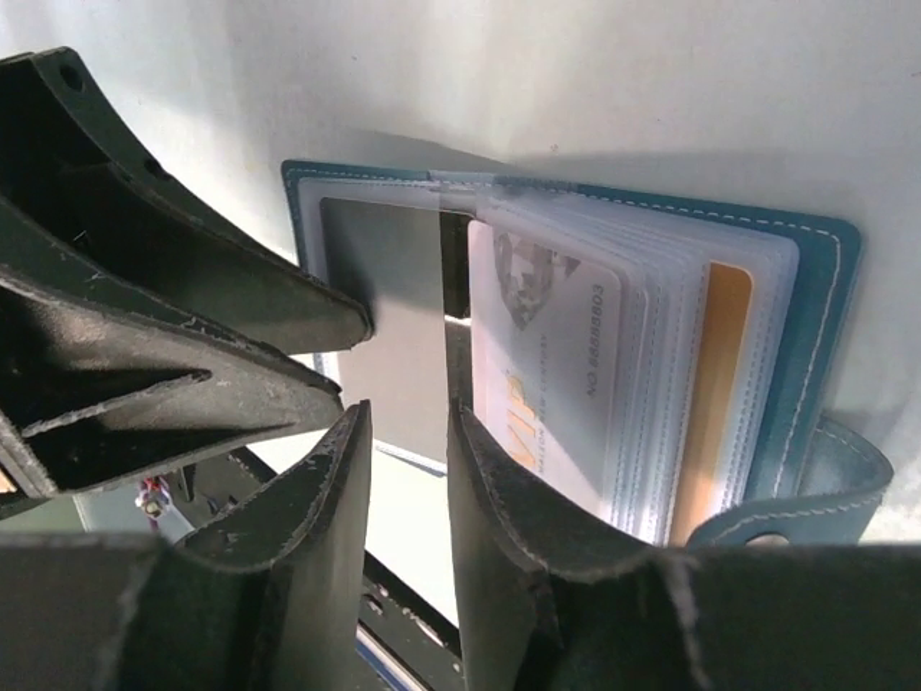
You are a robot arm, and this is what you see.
Question: Before grasping the card holder at (800, 507), does the gripper need to go left? Answer yes or no.
Answer: no

